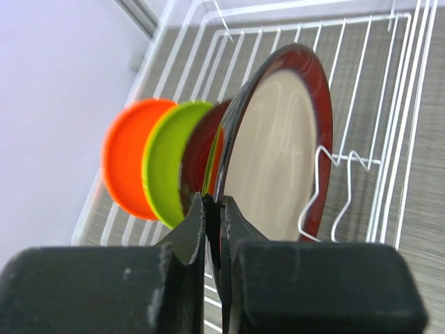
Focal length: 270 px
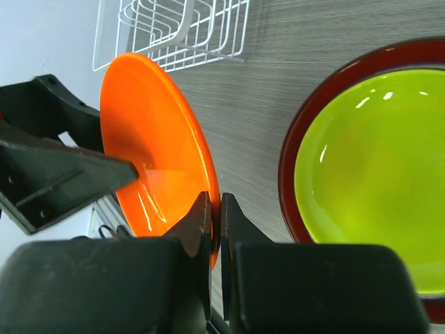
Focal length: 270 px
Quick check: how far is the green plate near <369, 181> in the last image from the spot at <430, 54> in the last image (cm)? 9.9 centimetres
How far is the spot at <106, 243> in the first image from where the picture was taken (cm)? 44.7 centimetres
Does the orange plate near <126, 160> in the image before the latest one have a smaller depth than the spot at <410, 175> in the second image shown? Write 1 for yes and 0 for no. 0
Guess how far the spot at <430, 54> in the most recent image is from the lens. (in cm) 18.7 centimetres
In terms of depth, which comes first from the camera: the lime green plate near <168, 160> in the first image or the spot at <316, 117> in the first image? the spot at <316, 117> in the first image
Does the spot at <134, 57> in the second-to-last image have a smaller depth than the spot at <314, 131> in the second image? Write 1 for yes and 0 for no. 0
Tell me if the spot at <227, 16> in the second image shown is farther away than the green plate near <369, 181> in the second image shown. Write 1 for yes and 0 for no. 1
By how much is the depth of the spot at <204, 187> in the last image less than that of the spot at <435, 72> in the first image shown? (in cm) 15.0 centimetres
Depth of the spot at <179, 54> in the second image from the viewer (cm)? 48.2 centimetres
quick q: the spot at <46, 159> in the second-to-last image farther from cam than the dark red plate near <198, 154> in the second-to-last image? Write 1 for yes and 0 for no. 1
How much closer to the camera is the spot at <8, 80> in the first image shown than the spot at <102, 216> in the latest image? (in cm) 36.1 centimetres
